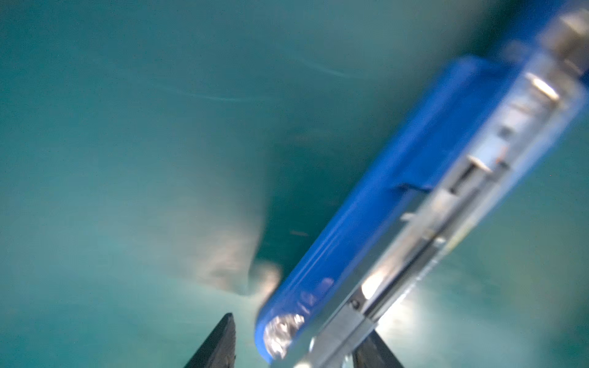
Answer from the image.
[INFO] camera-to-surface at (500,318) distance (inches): 4.2
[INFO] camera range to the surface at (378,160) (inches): 3.6
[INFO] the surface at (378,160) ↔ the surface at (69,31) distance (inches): 5.5
